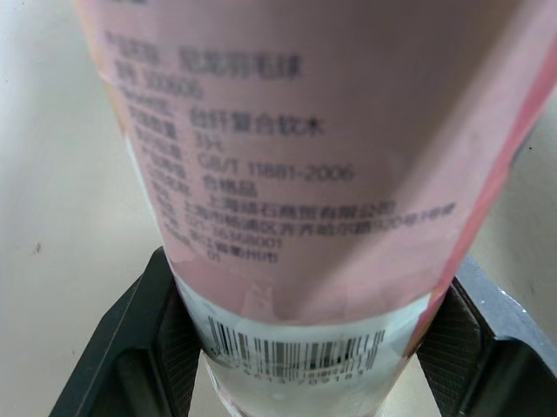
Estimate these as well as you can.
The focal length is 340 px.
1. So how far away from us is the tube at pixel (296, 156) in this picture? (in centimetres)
Around 4.0 cm.
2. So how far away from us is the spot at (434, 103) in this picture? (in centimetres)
Around 3.8 cm.
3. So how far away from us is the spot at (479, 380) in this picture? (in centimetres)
Around 6.1 cm.
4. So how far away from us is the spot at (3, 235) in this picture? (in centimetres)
Around 13.9 cm.
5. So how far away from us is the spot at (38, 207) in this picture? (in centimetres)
Around 14.3 cm.
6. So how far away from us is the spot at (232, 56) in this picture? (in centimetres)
Around 3.5 cm.
